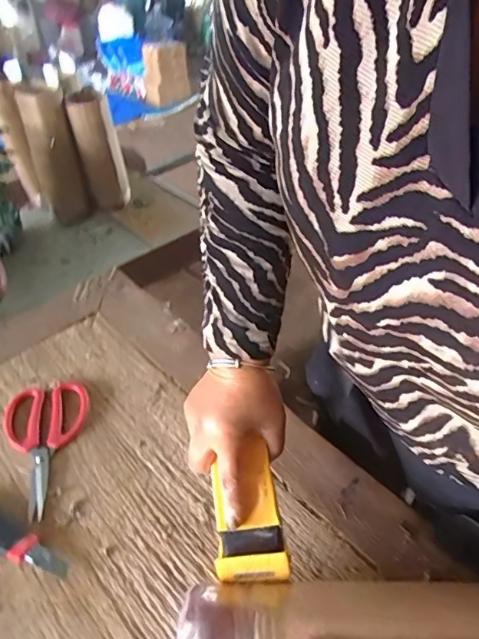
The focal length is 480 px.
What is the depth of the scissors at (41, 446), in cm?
61.5
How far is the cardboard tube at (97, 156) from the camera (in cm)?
134.7
